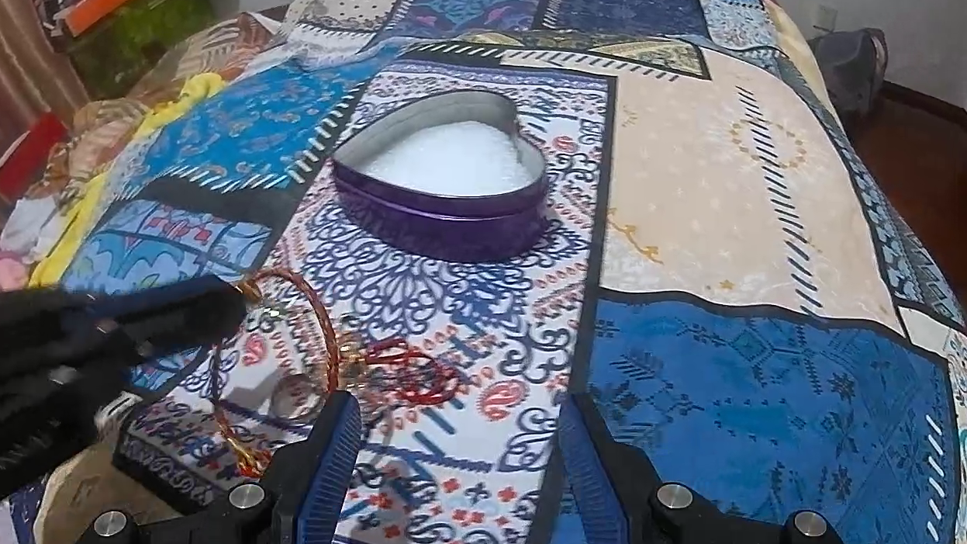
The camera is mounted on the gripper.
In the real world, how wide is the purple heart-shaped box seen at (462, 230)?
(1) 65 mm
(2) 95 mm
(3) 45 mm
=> 2
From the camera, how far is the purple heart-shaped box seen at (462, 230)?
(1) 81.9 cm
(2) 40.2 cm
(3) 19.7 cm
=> 3
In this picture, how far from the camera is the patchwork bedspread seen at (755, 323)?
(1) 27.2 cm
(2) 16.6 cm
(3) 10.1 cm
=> 2
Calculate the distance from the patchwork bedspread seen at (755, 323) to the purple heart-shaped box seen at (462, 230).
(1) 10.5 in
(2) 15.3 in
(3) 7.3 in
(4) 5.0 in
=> 4
